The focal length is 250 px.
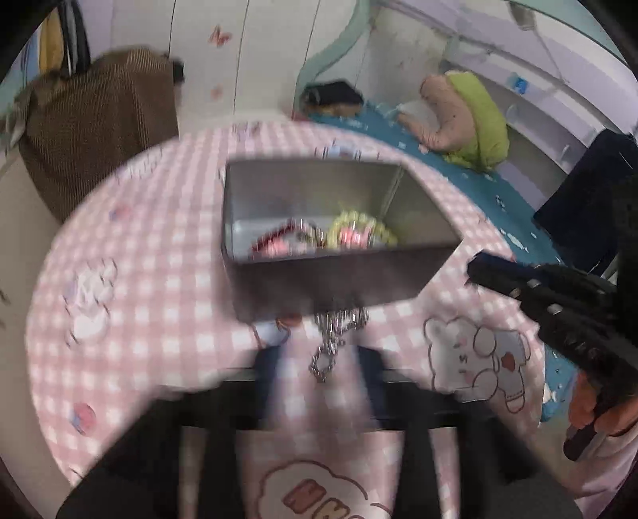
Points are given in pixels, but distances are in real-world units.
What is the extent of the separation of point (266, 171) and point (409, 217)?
12.1 centimetres

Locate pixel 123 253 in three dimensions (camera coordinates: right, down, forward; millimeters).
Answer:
(-174, -12, 166)

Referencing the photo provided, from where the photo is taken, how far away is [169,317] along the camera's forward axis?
0.145 m

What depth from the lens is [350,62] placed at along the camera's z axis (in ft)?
3.888

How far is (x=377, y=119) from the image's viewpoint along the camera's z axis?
4.416 ft

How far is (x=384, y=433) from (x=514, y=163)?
73.40 inches

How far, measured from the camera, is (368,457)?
11.3cm

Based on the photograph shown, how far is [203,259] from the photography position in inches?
7.06

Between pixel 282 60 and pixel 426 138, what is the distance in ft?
3.187

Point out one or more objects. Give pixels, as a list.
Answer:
- chain (333, 343)

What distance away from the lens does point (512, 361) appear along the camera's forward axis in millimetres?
165

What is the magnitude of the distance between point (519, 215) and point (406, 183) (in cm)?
133.1

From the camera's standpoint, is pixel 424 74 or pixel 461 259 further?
pixel 424 74

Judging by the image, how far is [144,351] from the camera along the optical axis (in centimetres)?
12.6

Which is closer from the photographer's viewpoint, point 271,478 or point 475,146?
point 271,478

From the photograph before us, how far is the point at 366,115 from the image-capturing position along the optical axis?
1.343 meters

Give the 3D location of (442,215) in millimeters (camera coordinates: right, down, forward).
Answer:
(86, -37, 157)

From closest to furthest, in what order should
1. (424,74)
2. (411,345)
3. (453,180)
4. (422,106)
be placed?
(411,345), (453,180), (422,106), (424,74)
